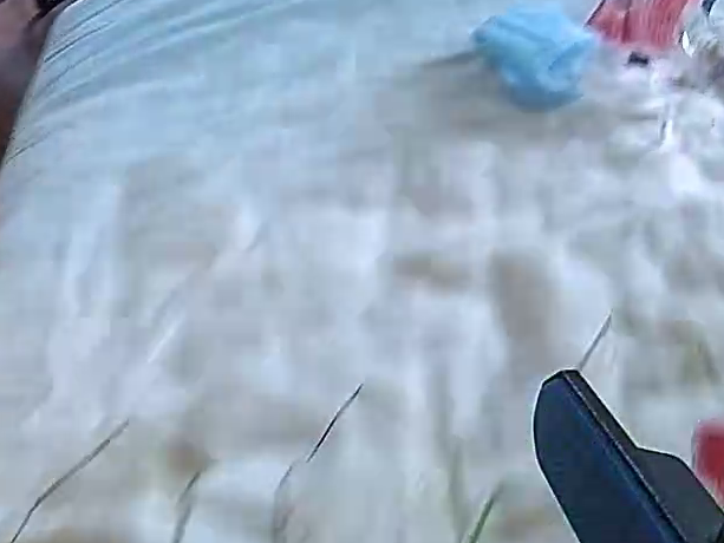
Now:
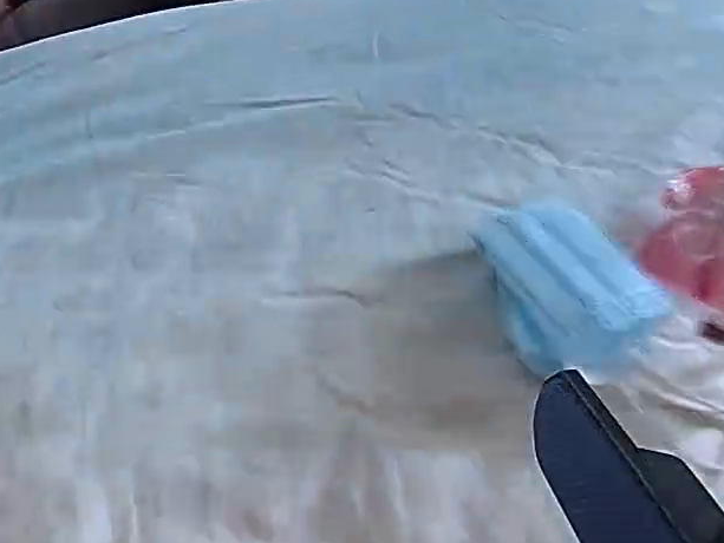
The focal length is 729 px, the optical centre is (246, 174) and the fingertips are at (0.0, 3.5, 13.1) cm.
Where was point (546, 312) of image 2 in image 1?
[523, 56]
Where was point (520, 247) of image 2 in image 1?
[505, 30]
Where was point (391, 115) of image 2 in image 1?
out of view
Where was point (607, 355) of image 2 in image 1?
[562, 67]
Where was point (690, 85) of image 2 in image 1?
out of view
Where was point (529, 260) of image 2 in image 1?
[511, 34]
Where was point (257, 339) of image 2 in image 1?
[338, 108]
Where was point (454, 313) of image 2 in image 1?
[466, 80]
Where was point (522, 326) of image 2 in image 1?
[510, 71]
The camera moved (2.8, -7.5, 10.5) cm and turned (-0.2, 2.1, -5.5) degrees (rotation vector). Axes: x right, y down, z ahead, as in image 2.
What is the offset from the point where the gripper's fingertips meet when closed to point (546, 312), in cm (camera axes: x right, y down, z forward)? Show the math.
Match in image 1: (523, 56)
Lens distortion: too large to triangulate
Depth ≈ 17.8 cm
Right of the camera ≈ 7.9 cm
Down from the camera ≈ 3.6 cm
Offset = (right, down, depth) - fingertips = (7.9, 3.6, 17.8) - (0.0, 3.5, 13.1) = (7.9, 0.1, 4.7) cm
Would the fingertips close on that exact spot? no
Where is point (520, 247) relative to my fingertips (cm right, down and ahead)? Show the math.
Match in image 1: (505, 30)
Lens distortion: too large to triangulate
Depth ≈ 20.0 cm
Right of the camera ≈ 7.9 cm
Down from the camera ≈ 2.1 cm
Offset = (right, down, depth) - fingertips = (7.9, 2.1, 20.0) - (0.0, 3.5, 13.1) = (7.9, -1.4, 6.9) cm
Would the fingertips close on that exact spot? no
